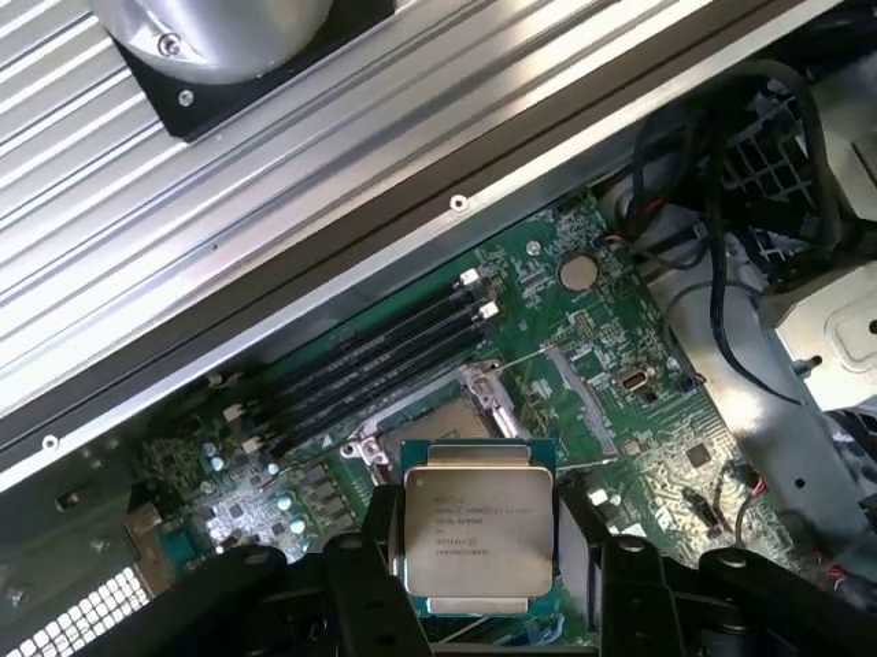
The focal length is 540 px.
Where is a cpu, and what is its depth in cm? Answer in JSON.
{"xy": [477, 534], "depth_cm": 13.7}
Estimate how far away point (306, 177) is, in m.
0.331
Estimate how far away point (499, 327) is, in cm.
30.3
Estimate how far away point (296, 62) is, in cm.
32.1
